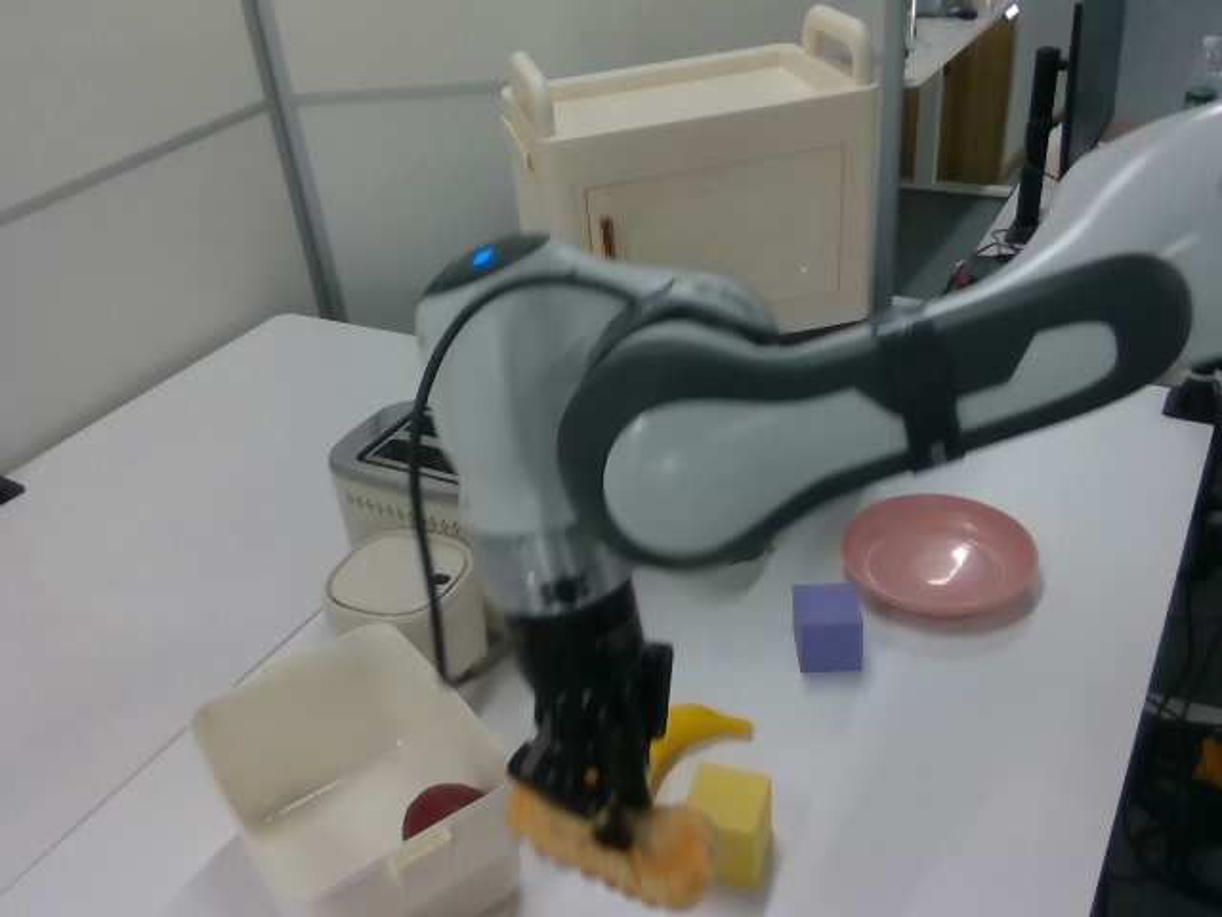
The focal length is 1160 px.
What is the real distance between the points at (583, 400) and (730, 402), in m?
0.06
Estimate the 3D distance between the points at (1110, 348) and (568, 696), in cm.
33.2
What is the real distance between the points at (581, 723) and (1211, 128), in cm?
42.3
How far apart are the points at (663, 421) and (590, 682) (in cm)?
21.4
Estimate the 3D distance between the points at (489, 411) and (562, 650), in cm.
14.2
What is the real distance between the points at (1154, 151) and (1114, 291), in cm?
8.4
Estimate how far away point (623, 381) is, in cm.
47.2
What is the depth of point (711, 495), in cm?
46.6
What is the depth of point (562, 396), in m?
0.56
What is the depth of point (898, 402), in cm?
46.4
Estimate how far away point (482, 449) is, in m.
0.56
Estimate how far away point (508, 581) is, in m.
0.60
